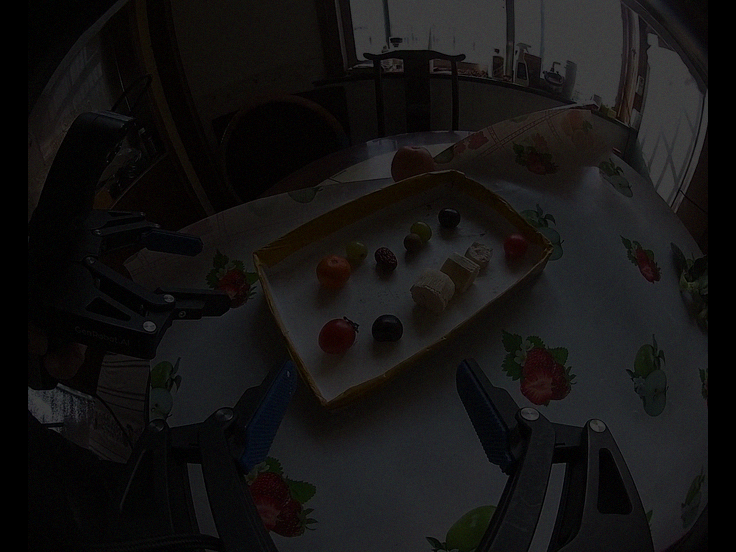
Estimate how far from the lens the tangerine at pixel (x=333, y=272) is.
259 mm
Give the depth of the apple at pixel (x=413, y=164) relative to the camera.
359 mm
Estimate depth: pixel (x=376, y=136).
1147 mm
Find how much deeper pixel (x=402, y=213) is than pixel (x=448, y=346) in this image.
113 mm
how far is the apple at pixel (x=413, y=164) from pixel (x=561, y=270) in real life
258 mm
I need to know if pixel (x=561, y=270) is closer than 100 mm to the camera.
no
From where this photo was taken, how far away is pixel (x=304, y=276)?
293 mm
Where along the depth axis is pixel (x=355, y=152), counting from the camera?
577 mm
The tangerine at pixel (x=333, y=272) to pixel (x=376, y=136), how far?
1173 mm
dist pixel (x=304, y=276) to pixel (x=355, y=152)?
433 mm
